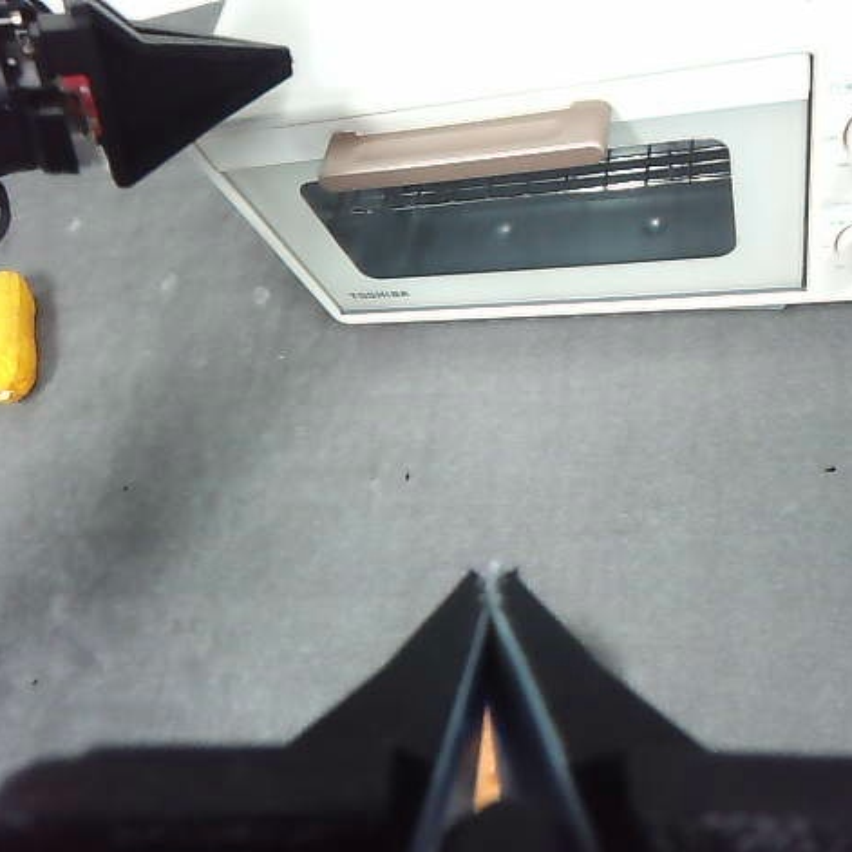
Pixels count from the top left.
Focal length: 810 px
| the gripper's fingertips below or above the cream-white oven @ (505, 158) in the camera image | Below. |
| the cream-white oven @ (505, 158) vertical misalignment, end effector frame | 6 centimetres up. |
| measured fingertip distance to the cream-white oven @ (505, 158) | 26 centimetres. |
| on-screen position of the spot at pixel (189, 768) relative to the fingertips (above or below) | Below. |
